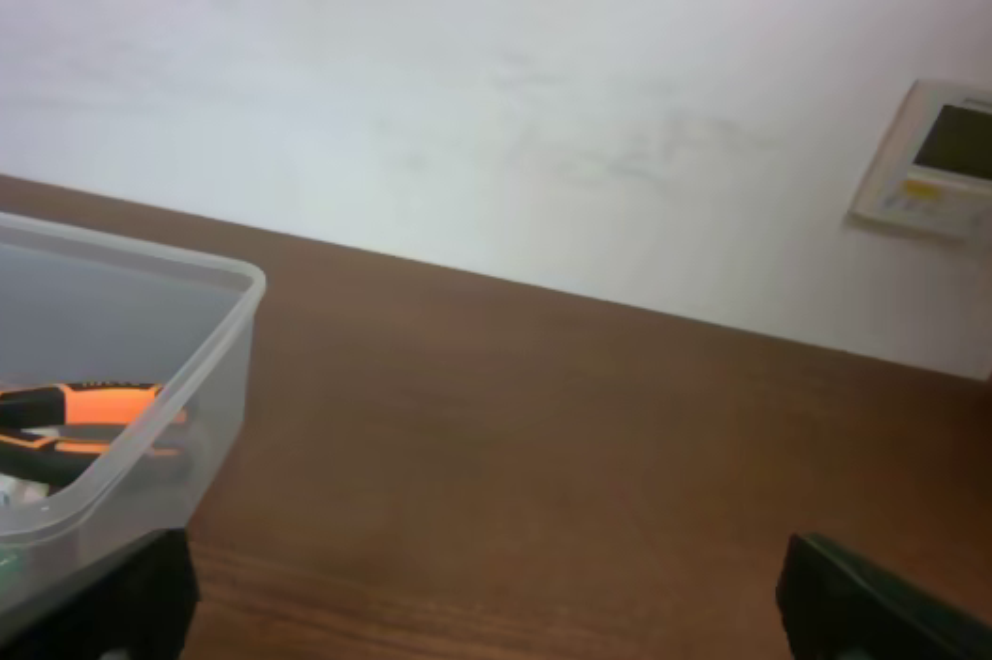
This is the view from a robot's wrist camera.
How far in the gripper's pointing direction does the container @ (74, 303) lie beyond the fingertips?
23.4 centimeters.

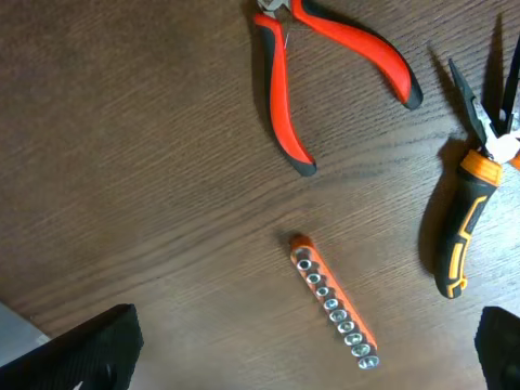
How far in the gripper's pointing direction does the orange pliers @ (342, 30) lie beyond the fingertips?
10.3 centimeters.

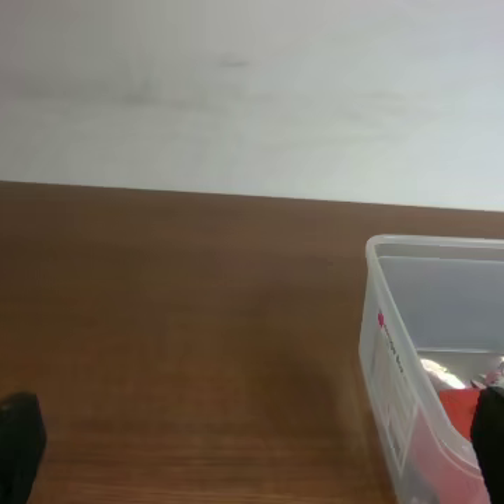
How far in the gripper's pointing direction does the container @ (466, 296) lie beyond the fingertips?
22.3 centimeters.

